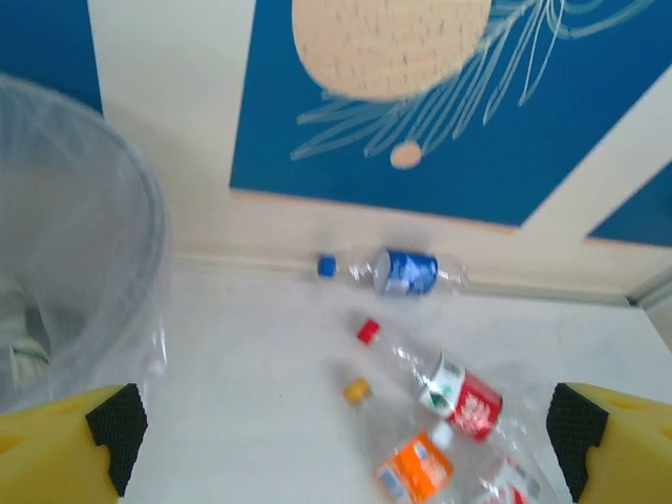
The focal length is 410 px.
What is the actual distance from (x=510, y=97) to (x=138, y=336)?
41.1 centimetres

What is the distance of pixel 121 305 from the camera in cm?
20.0

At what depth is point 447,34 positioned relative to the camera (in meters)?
0.368

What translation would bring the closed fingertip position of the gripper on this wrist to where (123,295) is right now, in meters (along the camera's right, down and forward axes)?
(-0.108, -0.013, 0.111)

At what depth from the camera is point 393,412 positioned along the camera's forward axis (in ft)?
1.650

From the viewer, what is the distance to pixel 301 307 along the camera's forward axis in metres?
0.560

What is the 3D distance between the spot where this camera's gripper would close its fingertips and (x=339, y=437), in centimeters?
41.2

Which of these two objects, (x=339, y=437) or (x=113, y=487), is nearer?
(x=113, y=487)

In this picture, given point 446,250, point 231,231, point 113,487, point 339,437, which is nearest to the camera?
point 113,487

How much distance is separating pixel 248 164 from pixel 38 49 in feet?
0.666

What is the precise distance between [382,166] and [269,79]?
0.542ft

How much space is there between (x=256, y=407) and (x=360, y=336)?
0.496 ft

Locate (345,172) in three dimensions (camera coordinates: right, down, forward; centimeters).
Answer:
(1.1, -9.2, 48.3)

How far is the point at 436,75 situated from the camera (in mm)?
398

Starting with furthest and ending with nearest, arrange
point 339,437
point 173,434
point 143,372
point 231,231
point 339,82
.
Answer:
point 231,231, point 339,437, point 173,434, point 339,82, point 143,372

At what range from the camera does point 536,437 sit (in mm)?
539

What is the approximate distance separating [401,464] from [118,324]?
0.322 m

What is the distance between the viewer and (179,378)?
45.4cm

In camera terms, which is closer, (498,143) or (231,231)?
(498,143)

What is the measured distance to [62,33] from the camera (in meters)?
0.330

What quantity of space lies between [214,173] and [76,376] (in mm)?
321

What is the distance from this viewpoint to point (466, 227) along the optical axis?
590mm

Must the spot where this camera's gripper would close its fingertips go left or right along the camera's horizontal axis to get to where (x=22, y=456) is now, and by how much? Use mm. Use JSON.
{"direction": "left", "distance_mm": 50}

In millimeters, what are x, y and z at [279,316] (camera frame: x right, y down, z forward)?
(-74, 85, 541)

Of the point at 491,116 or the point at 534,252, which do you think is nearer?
the point at 491,116

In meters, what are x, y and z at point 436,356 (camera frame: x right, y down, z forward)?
(0.139, 0.146, 0.573)

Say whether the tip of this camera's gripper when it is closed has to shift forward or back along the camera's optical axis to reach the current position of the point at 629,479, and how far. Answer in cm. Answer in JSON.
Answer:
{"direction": "back", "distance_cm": 2.5}
